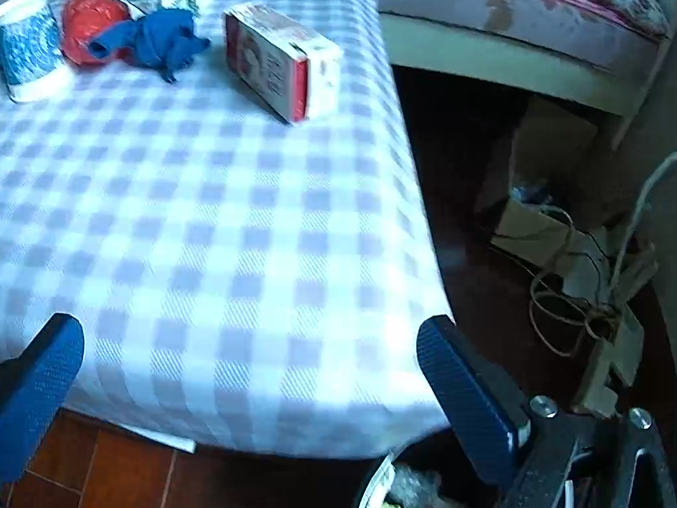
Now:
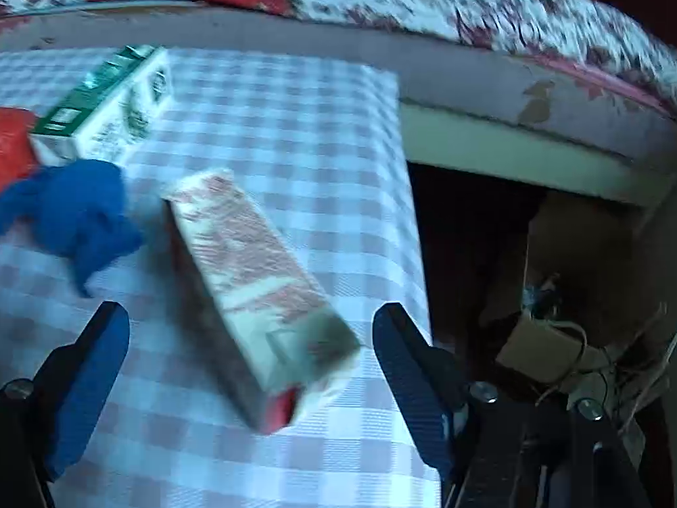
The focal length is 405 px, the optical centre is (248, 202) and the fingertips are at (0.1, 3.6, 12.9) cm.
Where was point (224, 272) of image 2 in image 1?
[264, 27]
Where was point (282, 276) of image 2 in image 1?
[296, 28]
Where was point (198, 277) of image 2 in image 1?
[248, 43]
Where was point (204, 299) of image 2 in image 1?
[251, 59]
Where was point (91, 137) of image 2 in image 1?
[169, 2]
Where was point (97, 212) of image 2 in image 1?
[182, 28]
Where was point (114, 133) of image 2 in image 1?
[182, 3]
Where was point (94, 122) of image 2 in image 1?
out of view
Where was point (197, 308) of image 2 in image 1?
[246, 75]
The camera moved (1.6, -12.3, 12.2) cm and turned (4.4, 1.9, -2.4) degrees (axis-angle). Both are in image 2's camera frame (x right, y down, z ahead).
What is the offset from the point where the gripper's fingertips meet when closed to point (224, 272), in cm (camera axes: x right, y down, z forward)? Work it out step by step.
Same point in image 1: (264, 27)
Lens distortion: too large to triangulate
Depth by eye ≈ 14.6 cm
Right of the camera = (x - centre x) · depth / focal length = (224 - 248) · 14.6 / 405 = -0.9 cm
Down from the camera = (y - centre y) · depth / focal length = (272 - 202) · 14.6 / 405 = 2.5 cm
Offset = (right, down, depth) - fingertips = (-0.9, 2.5, 14.6) - (0.1, 3.6, 12.9) = (-1.0, -1.1, 1.7) cm
Between the fingers? no
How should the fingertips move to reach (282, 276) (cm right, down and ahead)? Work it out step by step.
Same point in image 1: (296, 28)
Lens distortion: too large to triangulate
Depth by eye ≈ 14.3 cm
Right of the camera = (x - centre x) · depth / focal length = (282 - 248) · 14.3 / 405 = 1.2 cm
Down from the camera = (y - centre y) · depth / focal length = (276 - 202) · 14.3 / 405 = 2.6 cm
Offset = (right, down, depth) - fingertips = (1.2, 2.6, 14.3) - (0.1, 3.6, 12.9) = (1.1, -1.0, 1.4) cm
Between the fingers? no
